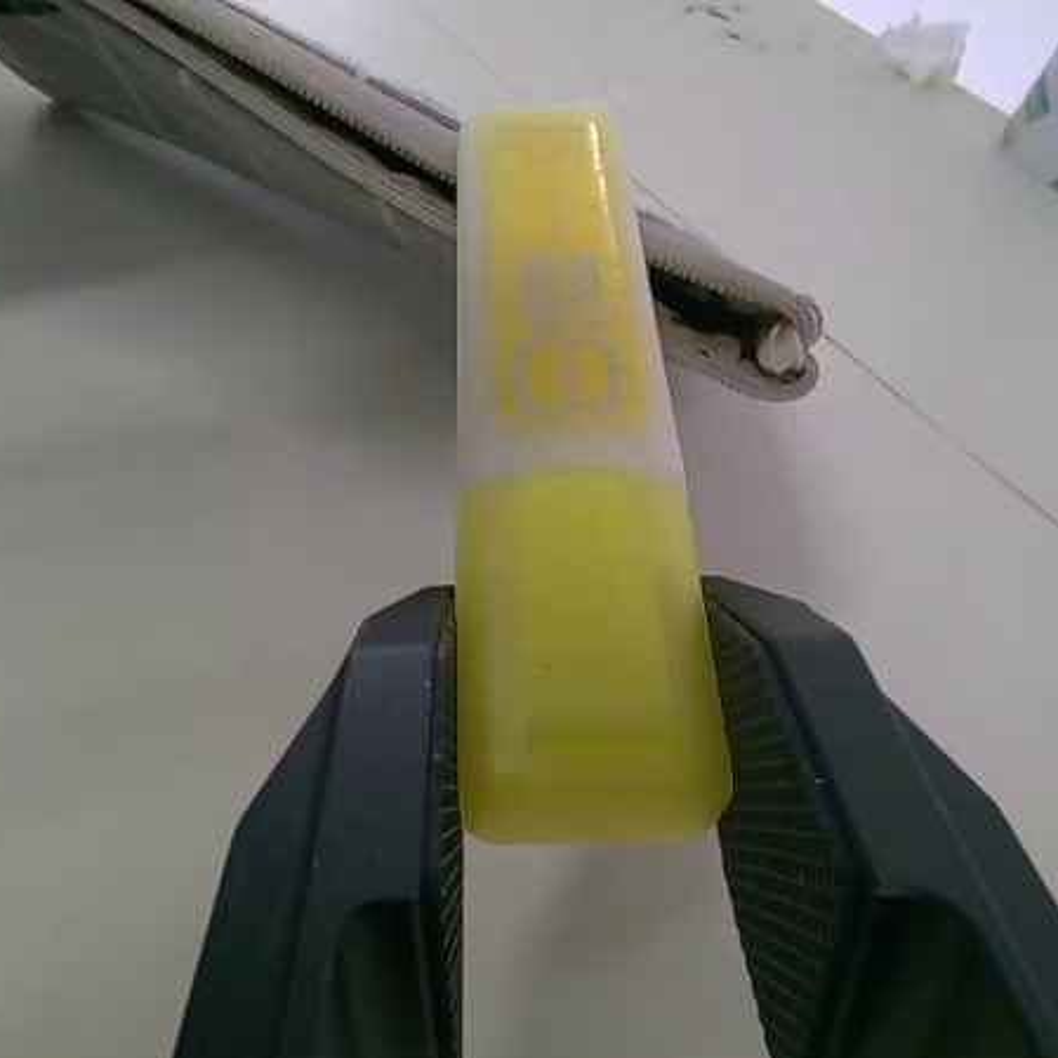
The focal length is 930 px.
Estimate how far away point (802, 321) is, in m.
0.165
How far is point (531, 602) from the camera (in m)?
0.090
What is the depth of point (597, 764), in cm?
8.1
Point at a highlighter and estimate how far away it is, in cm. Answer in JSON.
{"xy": [573, 470], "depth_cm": 10.0}
